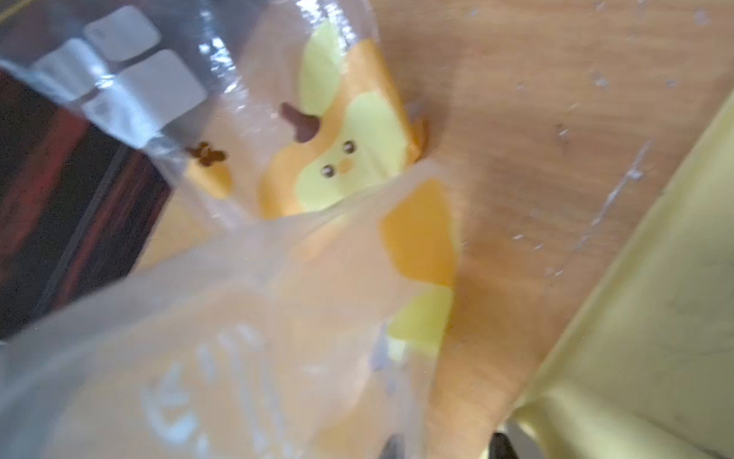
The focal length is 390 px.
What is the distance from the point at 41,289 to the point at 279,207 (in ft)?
1.331

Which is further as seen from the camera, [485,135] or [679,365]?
[485,135]

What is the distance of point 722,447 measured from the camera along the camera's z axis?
0.114 meters

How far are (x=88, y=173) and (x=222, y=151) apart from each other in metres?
0.339

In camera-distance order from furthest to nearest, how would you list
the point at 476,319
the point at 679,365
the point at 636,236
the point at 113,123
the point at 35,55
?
the point at 113,123 > the point at 35,55 > the point at 476,319 > the point at 636,236 > the point at 679,365

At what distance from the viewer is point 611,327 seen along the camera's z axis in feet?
0.483

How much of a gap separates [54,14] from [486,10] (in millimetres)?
232

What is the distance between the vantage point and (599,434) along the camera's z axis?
0.140m

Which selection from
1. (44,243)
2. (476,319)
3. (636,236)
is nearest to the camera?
(636,236)

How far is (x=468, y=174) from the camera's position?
22.4cm

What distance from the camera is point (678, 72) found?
0.529ft

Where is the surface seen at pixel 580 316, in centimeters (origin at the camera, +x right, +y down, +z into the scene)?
(9.2, 3.5, 15.5)

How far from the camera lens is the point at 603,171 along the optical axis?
171 millimetres

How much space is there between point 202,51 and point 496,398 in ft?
0.755

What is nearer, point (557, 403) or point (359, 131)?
point (557, 403)

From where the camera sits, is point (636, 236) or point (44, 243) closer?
point (636, 236)

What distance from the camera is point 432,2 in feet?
0.967

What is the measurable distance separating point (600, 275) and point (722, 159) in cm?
6.6

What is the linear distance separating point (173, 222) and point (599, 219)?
41.6cm

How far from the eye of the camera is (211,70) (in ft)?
0.790

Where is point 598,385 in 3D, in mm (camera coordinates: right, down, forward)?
(94, 59, 145)

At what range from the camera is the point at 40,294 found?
52.1cm

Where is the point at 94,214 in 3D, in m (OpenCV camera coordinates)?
(-0.308, -0.016, 0.523)
